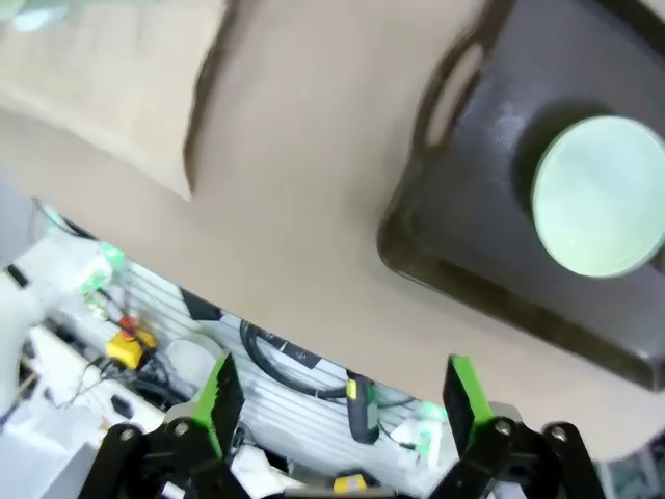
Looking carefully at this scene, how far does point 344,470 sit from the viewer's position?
2.592 ft

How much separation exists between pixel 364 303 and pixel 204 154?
0.670ft

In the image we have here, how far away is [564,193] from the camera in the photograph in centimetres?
21.1

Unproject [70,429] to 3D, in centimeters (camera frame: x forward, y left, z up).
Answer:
(61.0, 58.0, -37.2)

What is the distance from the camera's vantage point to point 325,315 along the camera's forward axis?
376 mm

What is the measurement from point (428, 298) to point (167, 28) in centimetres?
33.2

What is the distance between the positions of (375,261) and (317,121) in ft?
0.43

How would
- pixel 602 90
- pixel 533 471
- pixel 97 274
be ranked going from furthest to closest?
pixel 97 274, pixel 602 90, pixel 533 471

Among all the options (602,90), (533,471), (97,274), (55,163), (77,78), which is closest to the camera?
(533,471)

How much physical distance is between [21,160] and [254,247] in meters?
0.39

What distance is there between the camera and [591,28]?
0.624 feet

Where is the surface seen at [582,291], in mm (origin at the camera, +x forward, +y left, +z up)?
(292, -223, -30)

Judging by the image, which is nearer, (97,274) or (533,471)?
(533,471)

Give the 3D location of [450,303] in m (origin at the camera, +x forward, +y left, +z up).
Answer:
(0.335, -0.104, -0.041)

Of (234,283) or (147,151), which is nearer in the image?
(147,151)

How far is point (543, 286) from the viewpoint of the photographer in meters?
0.30

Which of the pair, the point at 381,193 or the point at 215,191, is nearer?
the point at 381,193

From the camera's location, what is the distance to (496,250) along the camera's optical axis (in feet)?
0.97

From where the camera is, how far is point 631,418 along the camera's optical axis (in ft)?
1.17

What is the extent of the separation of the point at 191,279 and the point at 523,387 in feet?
1.27

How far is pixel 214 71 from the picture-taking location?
0.28 metres

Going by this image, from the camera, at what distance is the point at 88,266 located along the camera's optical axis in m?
0.57

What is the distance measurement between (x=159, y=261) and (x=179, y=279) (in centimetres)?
3.1
